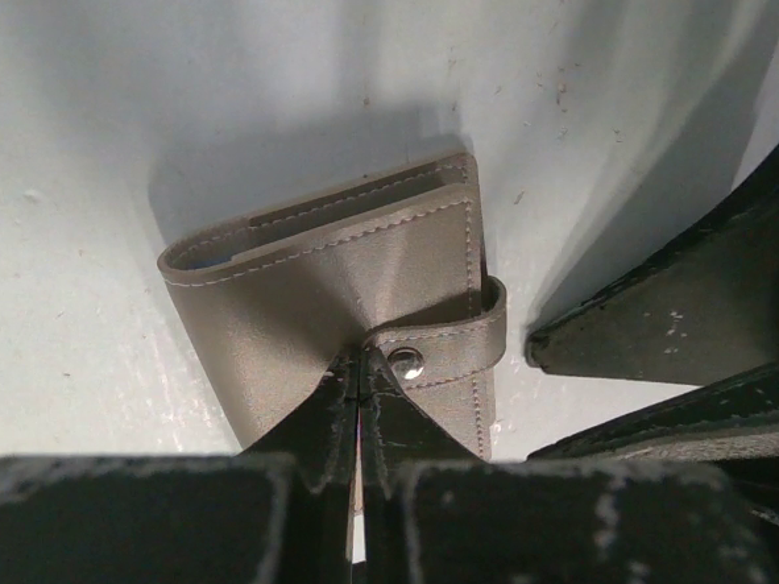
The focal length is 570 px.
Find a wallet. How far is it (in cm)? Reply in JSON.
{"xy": [344, 269], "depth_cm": 13.1}
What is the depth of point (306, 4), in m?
0.113
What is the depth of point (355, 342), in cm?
14.4
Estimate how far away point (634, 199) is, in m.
0.169
